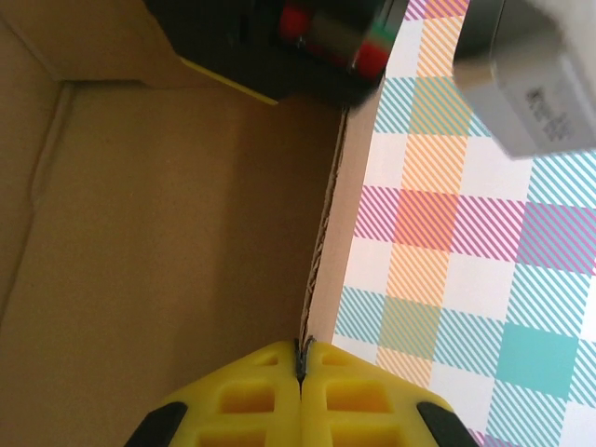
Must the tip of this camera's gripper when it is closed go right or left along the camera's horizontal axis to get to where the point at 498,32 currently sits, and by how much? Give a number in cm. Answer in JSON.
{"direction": "right", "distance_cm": 4.6}

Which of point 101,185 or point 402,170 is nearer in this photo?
point 101,185

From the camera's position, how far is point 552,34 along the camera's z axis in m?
0.075

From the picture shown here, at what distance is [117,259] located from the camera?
0.157 meters

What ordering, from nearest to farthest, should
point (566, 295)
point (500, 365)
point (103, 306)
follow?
point (103, 306) → point (566, 295) → point (500, 365)

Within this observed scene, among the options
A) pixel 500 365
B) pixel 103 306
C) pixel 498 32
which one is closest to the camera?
pixel 498 32

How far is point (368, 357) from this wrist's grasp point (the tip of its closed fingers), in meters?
0.574

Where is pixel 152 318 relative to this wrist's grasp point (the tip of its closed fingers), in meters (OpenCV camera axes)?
(-0.059, 0.004, 0.056)

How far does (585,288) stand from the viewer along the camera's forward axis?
48.6 cm

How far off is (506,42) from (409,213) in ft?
1.695

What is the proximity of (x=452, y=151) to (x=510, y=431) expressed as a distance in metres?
0.422

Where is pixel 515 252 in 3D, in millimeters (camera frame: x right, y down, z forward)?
(317, 40, 519)

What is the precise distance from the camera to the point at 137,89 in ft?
0.534

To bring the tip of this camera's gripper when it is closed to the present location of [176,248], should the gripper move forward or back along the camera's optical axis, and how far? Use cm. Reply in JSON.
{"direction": "forward", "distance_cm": 5.5}

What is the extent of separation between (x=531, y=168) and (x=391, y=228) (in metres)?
0.212

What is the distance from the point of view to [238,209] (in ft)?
0.459

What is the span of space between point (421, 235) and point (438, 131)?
6.33 inches

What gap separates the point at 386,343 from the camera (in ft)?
1.985

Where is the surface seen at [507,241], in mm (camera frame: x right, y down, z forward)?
(307, 24, 523)

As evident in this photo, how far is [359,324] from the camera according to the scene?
62.4cm

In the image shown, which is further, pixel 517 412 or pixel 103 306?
pixel 517 412

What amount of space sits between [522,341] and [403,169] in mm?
304

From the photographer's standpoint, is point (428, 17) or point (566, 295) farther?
point (428, 17)

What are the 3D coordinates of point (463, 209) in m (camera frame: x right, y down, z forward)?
(0.254, -0.024, 0.546)

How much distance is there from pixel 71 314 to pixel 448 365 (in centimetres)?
55.6

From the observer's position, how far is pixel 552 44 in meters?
0.077

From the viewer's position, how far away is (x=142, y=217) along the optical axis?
0.155 metres
